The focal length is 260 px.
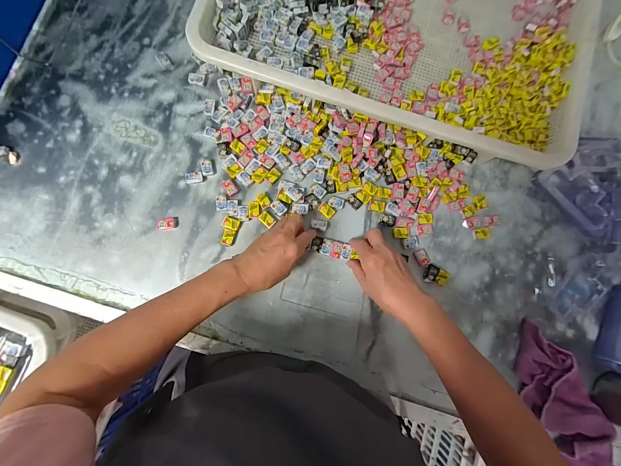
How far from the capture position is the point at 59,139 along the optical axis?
1.443ft

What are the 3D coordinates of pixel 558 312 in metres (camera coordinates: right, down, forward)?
(0.427, 0.136, 0.455)

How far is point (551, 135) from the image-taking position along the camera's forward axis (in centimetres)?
45.1

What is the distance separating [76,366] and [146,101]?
415 mm

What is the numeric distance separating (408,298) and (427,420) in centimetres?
23.5

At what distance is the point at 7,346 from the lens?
1.205 ft

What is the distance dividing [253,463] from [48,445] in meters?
0.151

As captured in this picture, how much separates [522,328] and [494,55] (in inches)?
19.00

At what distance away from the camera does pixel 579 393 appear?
0.419m

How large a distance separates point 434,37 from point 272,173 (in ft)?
1.278

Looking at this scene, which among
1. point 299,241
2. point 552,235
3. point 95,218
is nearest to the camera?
point 299,241

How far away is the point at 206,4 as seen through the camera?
0.408 meters

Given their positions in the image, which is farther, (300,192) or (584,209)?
(584,209)

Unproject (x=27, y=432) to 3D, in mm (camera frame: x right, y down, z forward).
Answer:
(-213, 150, 199)

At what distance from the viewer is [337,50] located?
0.455m

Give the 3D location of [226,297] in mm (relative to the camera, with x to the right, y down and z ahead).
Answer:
(-103, 79, 325)

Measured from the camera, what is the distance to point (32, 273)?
1.339ft

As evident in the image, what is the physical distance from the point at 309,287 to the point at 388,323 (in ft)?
0.464

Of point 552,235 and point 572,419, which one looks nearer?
point 572,419

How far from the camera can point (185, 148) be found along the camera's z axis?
0.449m

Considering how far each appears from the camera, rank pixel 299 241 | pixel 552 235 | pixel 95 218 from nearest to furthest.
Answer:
pixel 299 241 → pixel 95 218 → pixel 552 235

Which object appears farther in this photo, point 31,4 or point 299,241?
point 31,4

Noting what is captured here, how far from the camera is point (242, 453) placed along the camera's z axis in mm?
199
